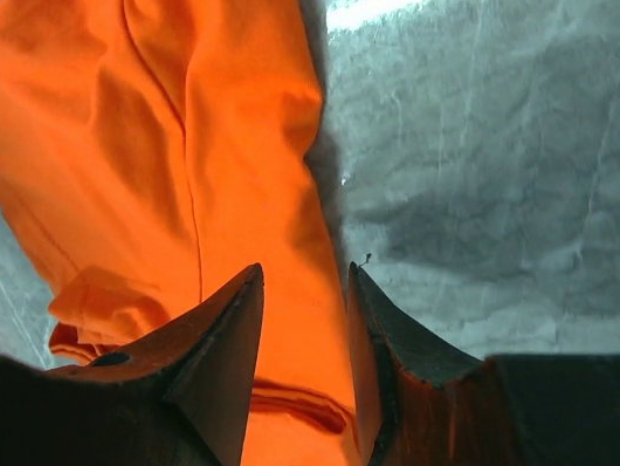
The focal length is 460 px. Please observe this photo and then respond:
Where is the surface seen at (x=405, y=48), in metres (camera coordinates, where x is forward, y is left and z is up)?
(0.119, -0.025, 0.049)

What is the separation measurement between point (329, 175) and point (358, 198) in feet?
0.04

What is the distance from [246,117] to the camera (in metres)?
0.15

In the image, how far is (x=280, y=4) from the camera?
0.396 ft

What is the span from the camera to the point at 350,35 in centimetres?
12.5

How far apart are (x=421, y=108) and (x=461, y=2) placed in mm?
28

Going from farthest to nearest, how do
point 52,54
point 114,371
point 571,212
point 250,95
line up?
1. point 52,54
2. point 250,95
3. point 571,212
4. point 114,371

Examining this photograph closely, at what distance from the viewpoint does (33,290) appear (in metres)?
0.36

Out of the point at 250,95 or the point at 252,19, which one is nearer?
the point at 252,19

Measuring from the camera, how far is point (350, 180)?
149 millimetres

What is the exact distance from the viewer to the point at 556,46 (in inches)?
3.97

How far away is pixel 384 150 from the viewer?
0.14m

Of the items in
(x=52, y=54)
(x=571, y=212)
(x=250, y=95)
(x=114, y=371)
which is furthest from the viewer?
(x=52, y=54)

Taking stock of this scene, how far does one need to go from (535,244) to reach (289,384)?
0.433ft

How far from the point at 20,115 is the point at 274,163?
0.424 ft

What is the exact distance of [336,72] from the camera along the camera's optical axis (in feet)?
0.43

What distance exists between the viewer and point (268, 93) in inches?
5.51

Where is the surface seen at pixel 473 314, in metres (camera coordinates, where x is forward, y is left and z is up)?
(0.149, -0.053, -0.026)

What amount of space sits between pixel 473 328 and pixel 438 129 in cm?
6.8

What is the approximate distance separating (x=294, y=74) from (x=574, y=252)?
0.303 ft

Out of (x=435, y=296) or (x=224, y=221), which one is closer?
(x=435, y=296)

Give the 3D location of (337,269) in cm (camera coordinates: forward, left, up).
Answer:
(17.0, -1.0, -1.3)

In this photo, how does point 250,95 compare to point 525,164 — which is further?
point 250,95
